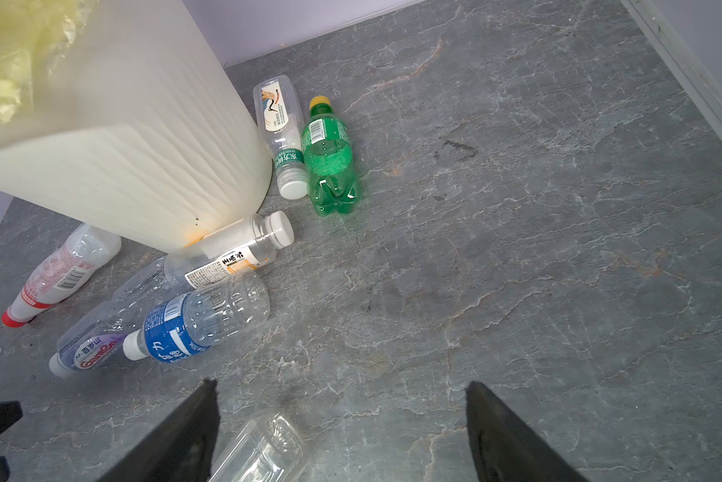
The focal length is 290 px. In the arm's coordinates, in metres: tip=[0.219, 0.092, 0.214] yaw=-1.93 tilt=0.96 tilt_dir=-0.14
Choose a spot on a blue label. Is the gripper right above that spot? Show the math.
Blue label: at (170, 344)
Where the gripper would land: (403, 390)
Gap right in the picture ≈ -0.227 m
Gap up in the picture ≈ 0.041 m
Picture right, in the arm's axes = (cos(yaw), sin(yaw)) = (cos(-1.93), sin(-1.93)) = (-0.352, -0.936)
Picture up, in the arm's axes = (-sin(yaw), cos(yaw)) = (0.936, -0.352)
Move = gap right × picture right + gap up × picture up = -0.227 × (-0.352, -0.936) + 0.041 × (0.936, -0.352) = (0.118, 0.198) m
Target = tip + move = (0.219, 0.092) + (0.118, 0.198) = (0.337, 0.290) m
Distance to move = √(0.118² + 0.198²) = 0.230 m
Lined up (within 0.02 m)? 0.230 ≥ 0.02, so no
